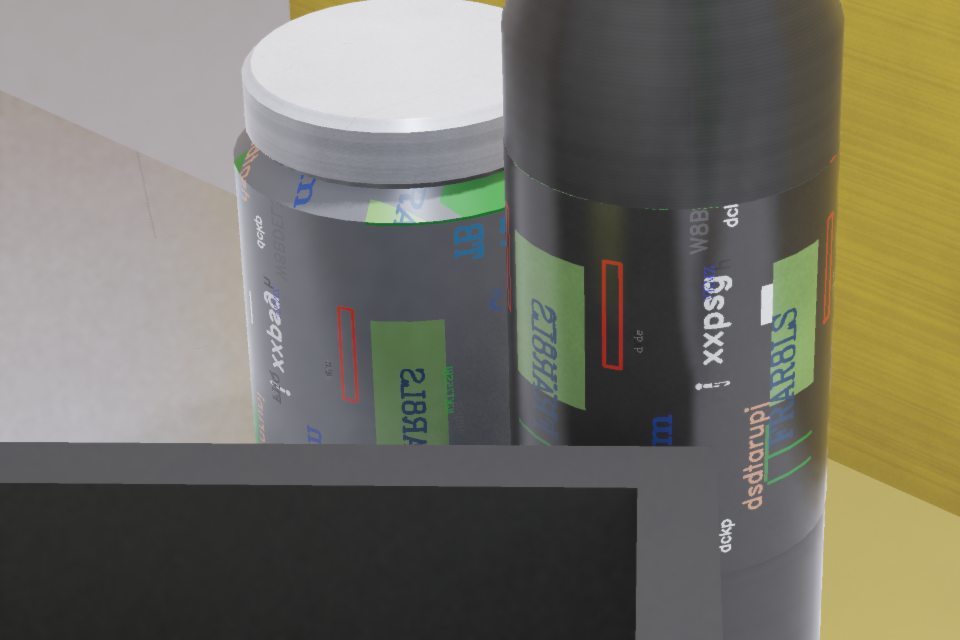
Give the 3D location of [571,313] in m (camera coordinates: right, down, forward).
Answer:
(0.016, -0.001, 0.484)

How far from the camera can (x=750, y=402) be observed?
48.8 centimetres

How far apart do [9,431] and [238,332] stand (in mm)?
67

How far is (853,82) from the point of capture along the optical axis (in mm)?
924

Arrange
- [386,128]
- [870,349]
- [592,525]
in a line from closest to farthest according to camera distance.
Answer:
[592,525], [386,128], [870,349]

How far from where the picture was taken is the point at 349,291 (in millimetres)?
545

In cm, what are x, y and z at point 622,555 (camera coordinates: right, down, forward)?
(2.4, 4.0, 47.1)

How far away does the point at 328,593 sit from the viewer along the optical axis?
1.570 feet

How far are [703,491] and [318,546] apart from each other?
0.220 ft

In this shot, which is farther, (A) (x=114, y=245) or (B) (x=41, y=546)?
(A) (x=114, y=245)

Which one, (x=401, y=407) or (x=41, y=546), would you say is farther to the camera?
(x=401, y=407)

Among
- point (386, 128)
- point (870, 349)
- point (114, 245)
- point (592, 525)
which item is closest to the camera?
point (592, 525)

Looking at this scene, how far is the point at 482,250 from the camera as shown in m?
0.542

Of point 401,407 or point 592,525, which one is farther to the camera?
point 401,407

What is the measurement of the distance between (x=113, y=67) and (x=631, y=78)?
8.483 feet

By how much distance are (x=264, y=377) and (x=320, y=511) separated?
10.6 cm

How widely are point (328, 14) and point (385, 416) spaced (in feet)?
0.285

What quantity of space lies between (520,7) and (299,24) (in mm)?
110

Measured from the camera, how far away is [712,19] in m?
0.454

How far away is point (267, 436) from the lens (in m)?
0.581

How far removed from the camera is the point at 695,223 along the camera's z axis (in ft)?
1.535

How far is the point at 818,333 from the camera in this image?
49.5cm

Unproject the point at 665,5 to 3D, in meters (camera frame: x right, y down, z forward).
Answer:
(0.031, -0.052, 0.454)
